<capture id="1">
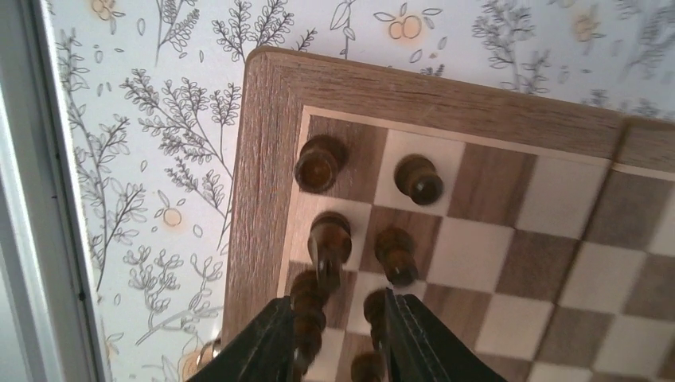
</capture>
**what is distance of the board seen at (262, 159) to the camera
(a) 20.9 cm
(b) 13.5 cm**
b

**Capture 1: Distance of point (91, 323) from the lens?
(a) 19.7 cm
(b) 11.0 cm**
a

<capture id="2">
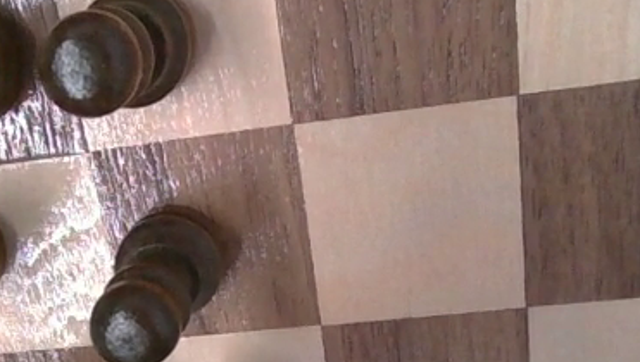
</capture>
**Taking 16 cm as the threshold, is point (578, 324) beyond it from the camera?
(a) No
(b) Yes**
a

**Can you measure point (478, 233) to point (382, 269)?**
1.4 cm

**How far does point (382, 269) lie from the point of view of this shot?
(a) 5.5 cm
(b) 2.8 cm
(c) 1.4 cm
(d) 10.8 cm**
d

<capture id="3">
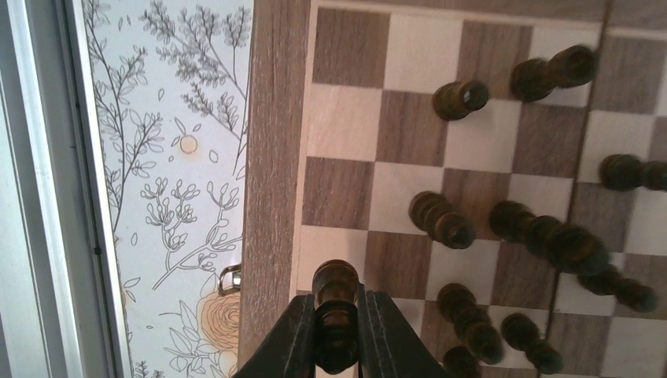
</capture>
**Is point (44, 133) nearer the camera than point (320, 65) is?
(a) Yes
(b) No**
b

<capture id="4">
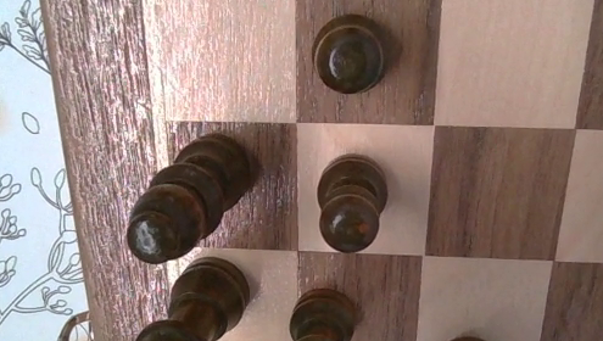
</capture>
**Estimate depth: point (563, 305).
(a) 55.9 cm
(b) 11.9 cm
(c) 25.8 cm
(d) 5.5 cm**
b

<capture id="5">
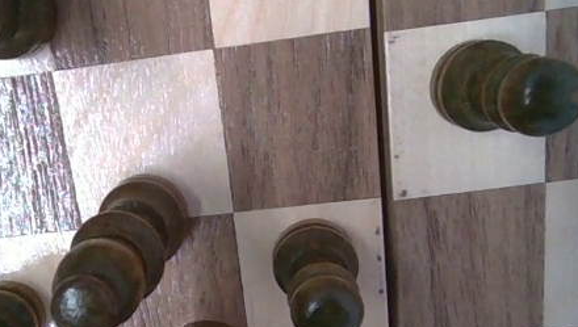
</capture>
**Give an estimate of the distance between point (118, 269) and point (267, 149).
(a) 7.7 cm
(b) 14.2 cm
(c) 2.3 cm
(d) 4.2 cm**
d

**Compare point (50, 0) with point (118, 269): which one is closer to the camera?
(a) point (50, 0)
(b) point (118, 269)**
b

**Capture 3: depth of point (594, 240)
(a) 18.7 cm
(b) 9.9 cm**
b

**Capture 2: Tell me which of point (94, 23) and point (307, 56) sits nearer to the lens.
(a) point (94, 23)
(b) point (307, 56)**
a

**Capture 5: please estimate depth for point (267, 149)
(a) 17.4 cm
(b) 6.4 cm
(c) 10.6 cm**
c

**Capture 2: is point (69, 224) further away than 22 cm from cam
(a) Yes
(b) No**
b

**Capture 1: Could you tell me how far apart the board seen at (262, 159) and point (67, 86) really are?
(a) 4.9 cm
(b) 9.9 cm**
b

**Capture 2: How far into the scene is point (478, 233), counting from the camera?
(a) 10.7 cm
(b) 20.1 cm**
a

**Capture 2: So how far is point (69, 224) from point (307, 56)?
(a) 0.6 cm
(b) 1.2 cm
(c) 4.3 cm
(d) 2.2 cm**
c

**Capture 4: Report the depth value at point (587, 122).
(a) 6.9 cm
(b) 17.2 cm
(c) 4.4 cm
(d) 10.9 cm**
d

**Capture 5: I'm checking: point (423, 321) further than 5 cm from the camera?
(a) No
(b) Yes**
b

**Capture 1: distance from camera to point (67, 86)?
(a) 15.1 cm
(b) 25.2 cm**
a

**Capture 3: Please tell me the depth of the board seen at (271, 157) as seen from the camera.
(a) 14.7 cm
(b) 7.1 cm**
a

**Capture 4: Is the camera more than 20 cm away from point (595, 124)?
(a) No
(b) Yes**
a

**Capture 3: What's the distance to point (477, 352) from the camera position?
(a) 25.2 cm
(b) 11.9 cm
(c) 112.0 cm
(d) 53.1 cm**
b

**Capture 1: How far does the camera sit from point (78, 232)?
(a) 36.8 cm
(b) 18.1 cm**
b

